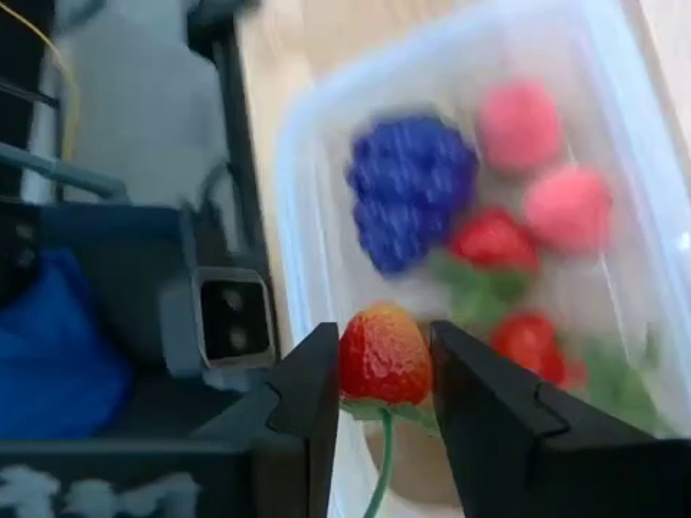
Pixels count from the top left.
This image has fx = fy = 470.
- closer to viewer the spot at (333,134) vs the red strawberry at (383,357): red strawberry at (383,357)
- the red strawberry at (383,357) to the spot at (380,124) straight line (inches): 4
- the spot at (380,124) depth (from camera) (inches): 7
- distance from camera to the spot at (678,305) (inches): 6
- the spot at (566,151) z-depth (inches): 7
